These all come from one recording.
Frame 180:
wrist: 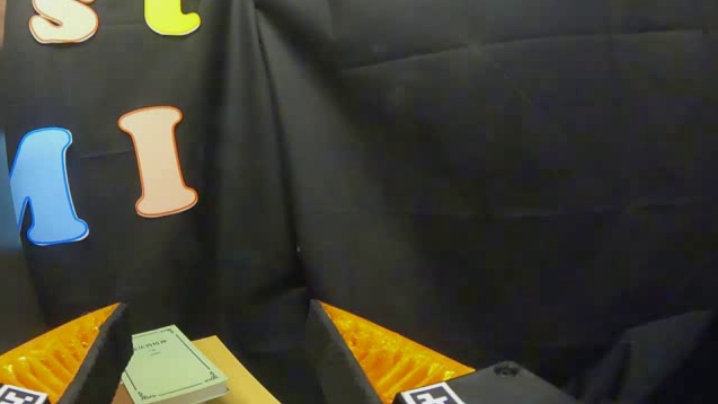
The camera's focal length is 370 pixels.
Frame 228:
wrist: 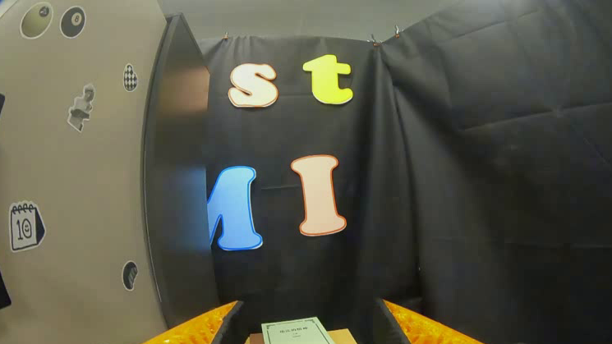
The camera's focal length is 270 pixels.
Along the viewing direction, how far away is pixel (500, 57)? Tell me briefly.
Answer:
48.4 centimeters.
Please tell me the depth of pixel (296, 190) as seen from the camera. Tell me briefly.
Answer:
Depth: 84.0 centimeters.
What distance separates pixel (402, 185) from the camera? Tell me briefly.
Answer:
It's 79.3 centimeters away.
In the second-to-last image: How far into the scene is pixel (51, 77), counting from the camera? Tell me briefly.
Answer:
It's roughly 51.6 centimeters from the lens.
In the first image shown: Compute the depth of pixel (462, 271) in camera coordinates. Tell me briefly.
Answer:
About 72.2 centimeters.
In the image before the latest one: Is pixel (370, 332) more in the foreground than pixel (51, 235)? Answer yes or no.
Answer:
Yes
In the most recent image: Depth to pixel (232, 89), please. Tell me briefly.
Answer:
About 86.5 centimeters.
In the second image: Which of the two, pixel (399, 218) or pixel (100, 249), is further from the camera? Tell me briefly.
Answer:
Pixel (399, 218), I'd say.
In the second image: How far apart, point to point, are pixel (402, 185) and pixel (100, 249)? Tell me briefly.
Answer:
79.5 centimeters or so.
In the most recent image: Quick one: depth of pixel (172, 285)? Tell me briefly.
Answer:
35.3 centimeters from the camera.
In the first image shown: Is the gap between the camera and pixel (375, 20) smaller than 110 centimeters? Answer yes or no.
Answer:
Yes
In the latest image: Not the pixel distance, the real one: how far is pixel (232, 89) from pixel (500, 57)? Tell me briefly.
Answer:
Roughly 85.6 centimeters.
